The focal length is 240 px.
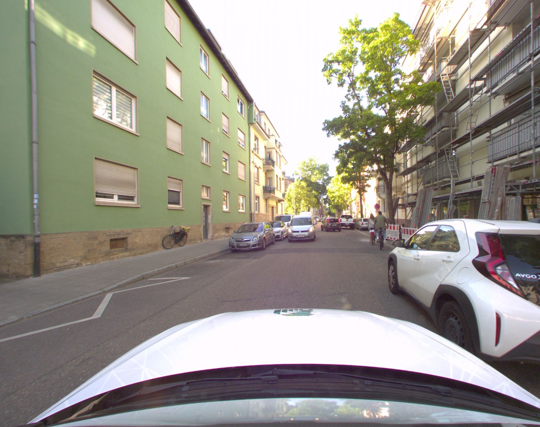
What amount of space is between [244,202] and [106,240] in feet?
48.9

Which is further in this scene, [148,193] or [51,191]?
[148,193]

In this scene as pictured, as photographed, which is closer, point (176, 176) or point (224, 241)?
point (176, 176)

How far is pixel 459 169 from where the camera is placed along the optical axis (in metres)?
12.3

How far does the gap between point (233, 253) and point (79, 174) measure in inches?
249

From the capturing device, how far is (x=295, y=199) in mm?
59909

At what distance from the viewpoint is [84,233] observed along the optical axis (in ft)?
27.4

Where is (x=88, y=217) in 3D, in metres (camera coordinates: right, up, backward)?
(-5.95, -0.15, -8.50)

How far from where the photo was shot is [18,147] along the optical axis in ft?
23.3

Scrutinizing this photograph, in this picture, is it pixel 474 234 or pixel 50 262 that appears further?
pixel 50 262

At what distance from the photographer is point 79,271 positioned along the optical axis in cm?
763

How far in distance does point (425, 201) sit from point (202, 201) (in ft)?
42.5

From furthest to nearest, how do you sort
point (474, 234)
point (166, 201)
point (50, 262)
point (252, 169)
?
point (252, 169) > point (166, 201) > point (50, 262) > point (474, 234)

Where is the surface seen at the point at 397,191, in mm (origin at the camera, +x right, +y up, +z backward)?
(13007, 2261, -23536)

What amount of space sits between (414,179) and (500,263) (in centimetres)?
2000

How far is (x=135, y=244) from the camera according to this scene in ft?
33.8

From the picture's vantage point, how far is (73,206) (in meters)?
8.07

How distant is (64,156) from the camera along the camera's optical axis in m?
7.86

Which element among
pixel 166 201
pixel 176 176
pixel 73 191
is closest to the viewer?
pixel 73 191

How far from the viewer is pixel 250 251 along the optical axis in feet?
38.8

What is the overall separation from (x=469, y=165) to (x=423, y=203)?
9.25ft

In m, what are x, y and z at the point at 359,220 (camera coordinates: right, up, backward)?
(11.88, -0.92, -30.82)

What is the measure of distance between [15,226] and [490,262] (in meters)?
10.3
